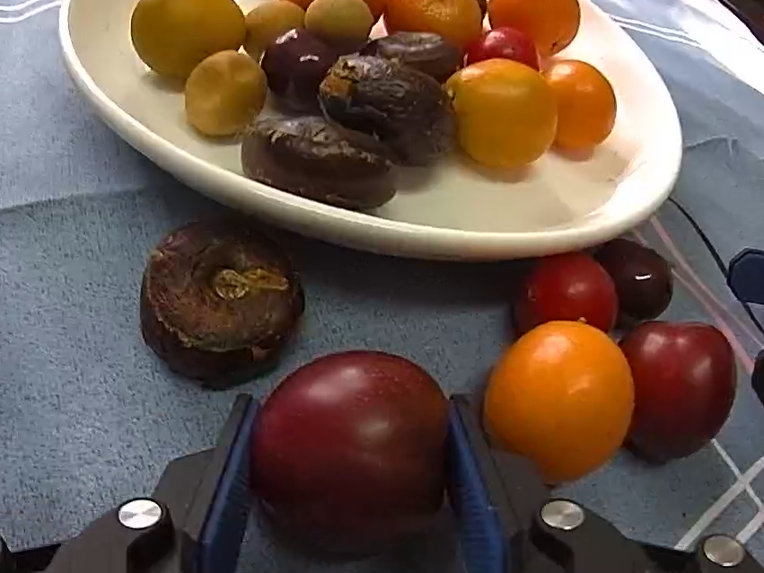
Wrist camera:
(1) Would nudging the camera rightward bring the dark wrinkled fruit at (223, 298) closer to the middle of the view?
Solution: No
(2) Turning the camera which way, left or right, would fail to move the dark wrinkled fruit at (223, 298) toward the centre of the frame?
Solution: Right
